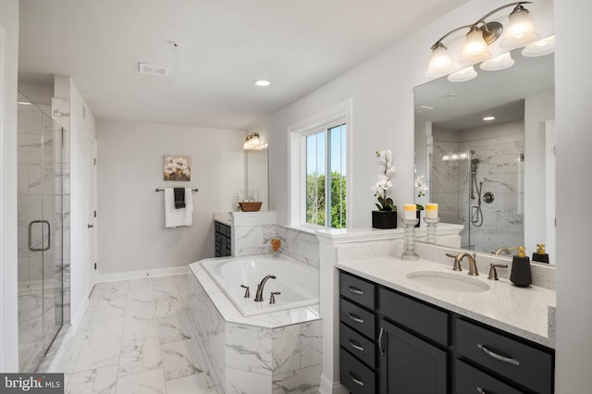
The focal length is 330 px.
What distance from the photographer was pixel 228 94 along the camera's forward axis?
3646 millimetres

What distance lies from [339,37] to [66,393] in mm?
2985

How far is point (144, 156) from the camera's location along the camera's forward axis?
5.03 m

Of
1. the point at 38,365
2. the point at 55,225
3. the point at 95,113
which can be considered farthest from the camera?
the point at 95,113

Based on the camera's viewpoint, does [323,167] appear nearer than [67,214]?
No

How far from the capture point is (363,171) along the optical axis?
2.79 m

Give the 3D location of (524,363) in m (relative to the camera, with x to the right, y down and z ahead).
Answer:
(0.75, 0.55, 1.10)

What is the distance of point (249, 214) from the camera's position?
14.1 ft

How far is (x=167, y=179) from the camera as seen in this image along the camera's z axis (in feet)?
17.0

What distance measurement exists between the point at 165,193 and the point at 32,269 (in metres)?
2.91

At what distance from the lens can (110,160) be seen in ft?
15.9

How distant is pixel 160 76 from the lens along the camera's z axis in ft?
10.0

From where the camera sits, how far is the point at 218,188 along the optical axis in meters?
5.49

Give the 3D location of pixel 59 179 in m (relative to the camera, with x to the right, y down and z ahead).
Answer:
(-2.05, -0.15, 2.89)

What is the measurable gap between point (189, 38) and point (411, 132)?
66.1 inches

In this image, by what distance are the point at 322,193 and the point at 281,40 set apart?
182 centimetres

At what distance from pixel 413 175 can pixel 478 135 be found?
49 cm

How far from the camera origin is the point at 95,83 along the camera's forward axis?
10.7 ft

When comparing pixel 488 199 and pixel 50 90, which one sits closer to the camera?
pixel 488 199

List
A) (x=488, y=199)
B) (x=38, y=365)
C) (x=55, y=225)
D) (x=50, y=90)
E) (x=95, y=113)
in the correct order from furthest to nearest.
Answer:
(x=95, y=113) > (x=50, y=90) > (x=55, y=225) > (x=38, y=365) > (x=488, y=199)

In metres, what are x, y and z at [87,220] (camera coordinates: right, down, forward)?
(-2.39, 0.27, 3.82)

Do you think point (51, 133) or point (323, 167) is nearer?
point (51, 133)

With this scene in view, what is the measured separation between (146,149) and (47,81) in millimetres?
1886
